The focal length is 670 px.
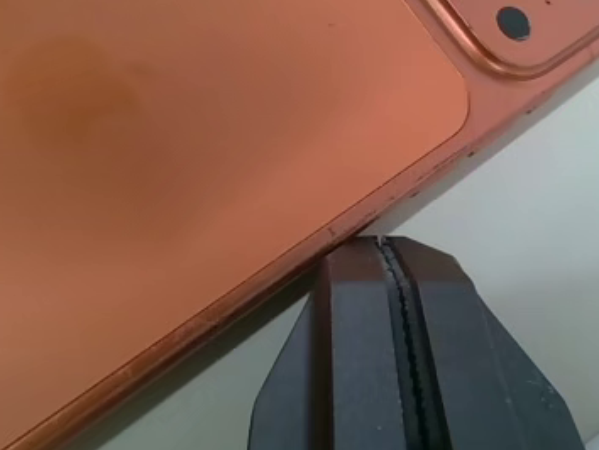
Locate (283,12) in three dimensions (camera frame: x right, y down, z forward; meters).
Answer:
(-0.002, -0.033, 0.103)

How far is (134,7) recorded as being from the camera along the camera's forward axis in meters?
0.098

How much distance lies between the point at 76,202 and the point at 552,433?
0.205ft

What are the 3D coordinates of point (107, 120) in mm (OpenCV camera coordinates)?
(-26, -14, 92)

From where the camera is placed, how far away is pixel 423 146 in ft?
0.329

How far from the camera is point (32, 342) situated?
8.1 cm

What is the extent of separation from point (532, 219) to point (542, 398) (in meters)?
0.051

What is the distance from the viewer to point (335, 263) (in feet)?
0.265

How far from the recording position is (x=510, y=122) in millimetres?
107

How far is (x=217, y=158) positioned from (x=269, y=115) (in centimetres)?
1.0

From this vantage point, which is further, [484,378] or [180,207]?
[180,207]

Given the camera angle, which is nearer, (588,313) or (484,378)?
(484,378)

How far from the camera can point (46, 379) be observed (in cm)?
8.0

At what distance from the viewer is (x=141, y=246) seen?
3.42 inches

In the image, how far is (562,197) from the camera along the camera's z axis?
11.2cm

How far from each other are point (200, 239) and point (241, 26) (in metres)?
0.034

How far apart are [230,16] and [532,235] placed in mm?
59

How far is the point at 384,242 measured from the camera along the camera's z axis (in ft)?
0.294

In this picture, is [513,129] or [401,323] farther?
[513,129]

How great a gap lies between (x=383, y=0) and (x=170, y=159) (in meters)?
0.044

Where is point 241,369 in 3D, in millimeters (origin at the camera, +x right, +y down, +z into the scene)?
(-8, 20, 93)
